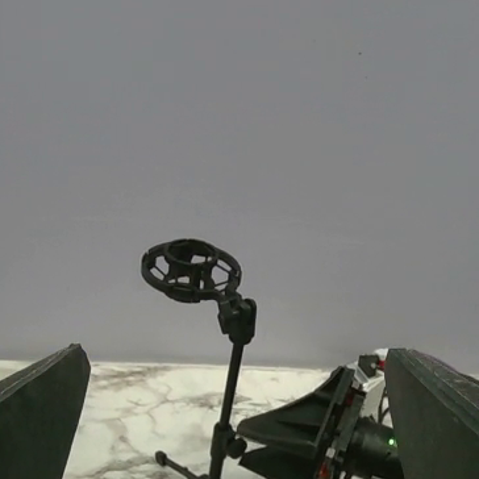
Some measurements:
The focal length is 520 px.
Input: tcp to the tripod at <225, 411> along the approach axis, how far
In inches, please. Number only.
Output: 6.0
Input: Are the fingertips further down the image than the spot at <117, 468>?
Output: no
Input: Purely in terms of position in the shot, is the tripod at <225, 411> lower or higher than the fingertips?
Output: lower
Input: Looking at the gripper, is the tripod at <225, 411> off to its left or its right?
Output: left
